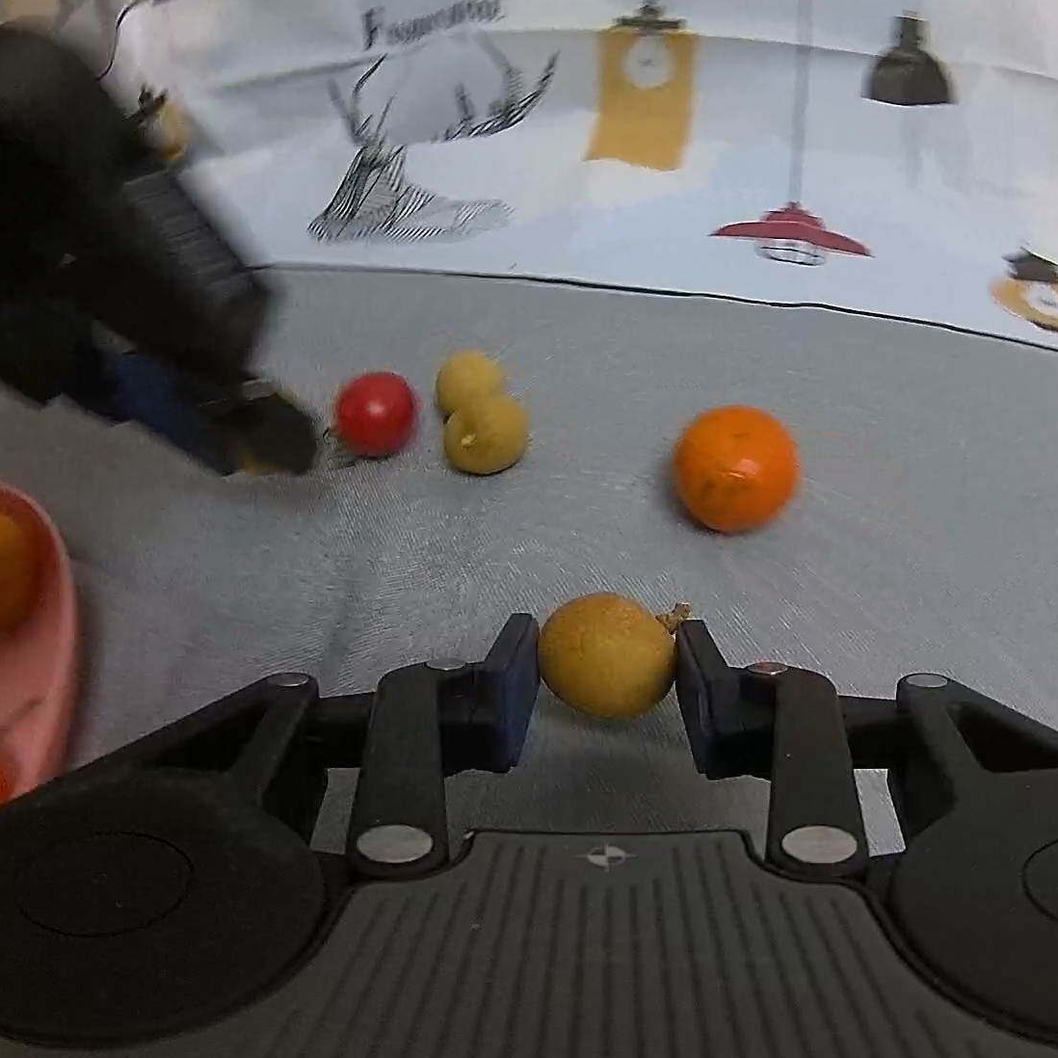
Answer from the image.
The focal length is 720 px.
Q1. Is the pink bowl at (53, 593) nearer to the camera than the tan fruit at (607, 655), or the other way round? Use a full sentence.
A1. Looking at the tan fruit at (607, 655) and the pink bowl at (53, 593), the camera sits closer to the tan fruit.

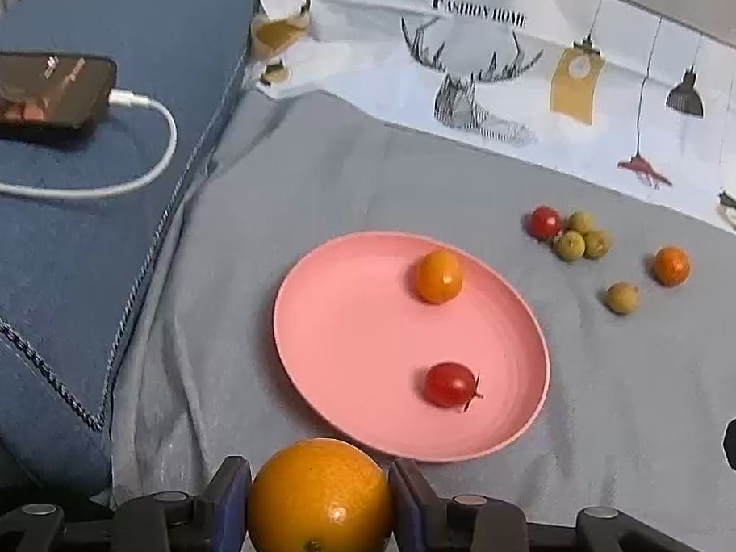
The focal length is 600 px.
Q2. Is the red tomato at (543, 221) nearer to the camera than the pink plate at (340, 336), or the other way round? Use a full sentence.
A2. Looking at the pink plate at (340, 336) and the red tomato at (543, 221), the camera sits closer to the pink plate.

